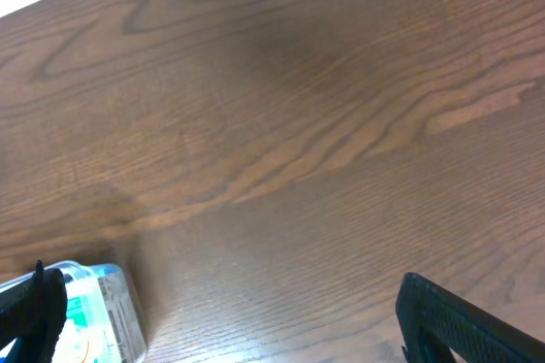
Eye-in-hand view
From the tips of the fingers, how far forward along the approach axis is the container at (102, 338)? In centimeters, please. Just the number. 15.6
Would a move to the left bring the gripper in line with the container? Yep
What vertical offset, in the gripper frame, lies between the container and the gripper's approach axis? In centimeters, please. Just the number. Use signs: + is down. 20.7
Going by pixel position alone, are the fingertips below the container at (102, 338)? Nope
